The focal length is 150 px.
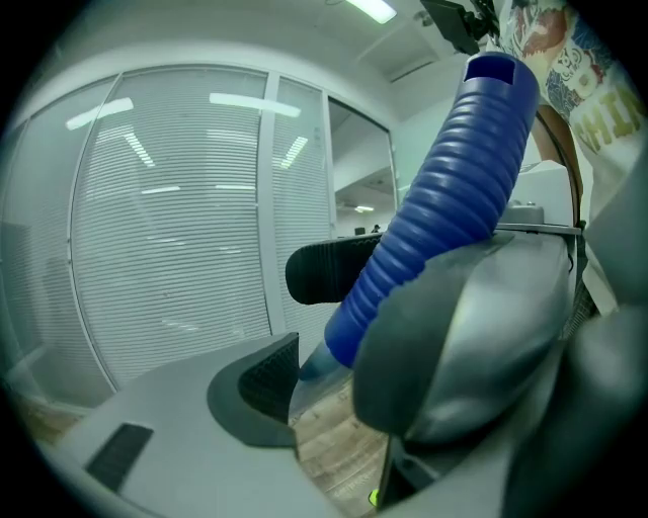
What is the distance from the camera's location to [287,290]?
0.931 m

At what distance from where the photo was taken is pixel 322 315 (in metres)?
1.089

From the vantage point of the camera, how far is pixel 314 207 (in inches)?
39.70

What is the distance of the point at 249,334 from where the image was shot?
0.815m

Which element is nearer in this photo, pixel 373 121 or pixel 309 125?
pixel 309 125

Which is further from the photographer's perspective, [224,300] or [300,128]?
[300,128]

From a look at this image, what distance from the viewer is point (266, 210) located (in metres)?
0.829

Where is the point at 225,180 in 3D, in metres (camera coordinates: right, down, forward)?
(-0.569, -0.434, 0.699)

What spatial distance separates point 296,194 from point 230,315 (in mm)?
833

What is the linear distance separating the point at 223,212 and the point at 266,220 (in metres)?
0.245

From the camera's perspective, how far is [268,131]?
2.553 ft

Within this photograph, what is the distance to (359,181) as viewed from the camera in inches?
100.39

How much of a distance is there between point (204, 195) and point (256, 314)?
73.5cm

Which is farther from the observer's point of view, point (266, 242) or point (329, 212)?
point (329, 212)

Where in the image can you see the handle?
(434, 192)

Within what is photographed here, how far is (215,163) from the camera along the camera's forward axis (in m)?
0.654

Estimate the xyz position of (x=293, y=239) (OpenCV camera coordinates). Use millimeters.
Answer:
(-218, -122, 940)

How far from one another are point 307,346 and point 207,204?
1.119 meters
